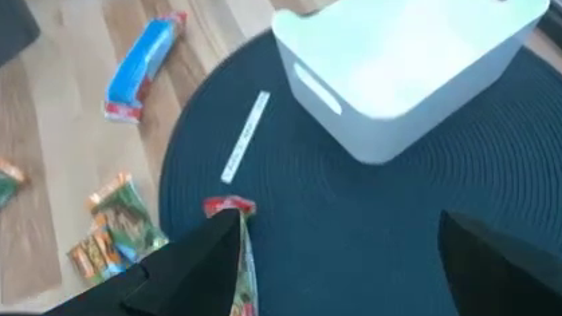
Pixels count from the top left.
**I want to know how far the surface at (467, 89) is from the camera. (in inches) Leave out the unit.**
14.0

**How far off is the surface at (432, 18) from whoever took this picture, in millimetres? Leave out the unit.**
432

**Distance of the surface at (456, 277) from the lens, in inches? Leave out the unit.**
3.7

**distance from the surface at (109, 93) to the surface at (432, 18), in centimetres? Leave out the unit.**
32.5

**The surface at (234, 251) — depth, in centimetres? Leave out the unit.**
9.8

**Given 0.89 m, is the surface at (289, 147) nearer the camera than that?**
Yes.

